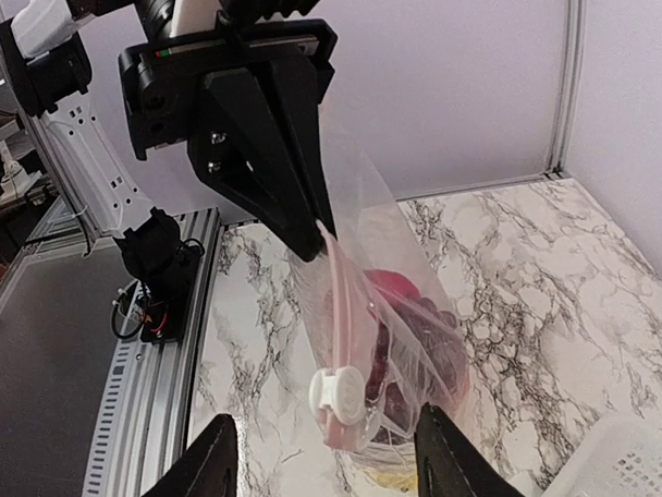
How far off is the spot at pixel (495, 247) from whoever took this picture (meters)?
Looks like 0.542 meters.
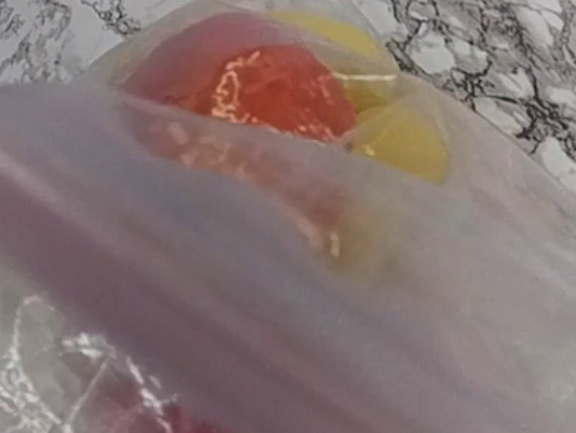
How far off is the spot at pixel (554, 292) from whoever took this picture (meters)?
Looks like 0.166 meters.
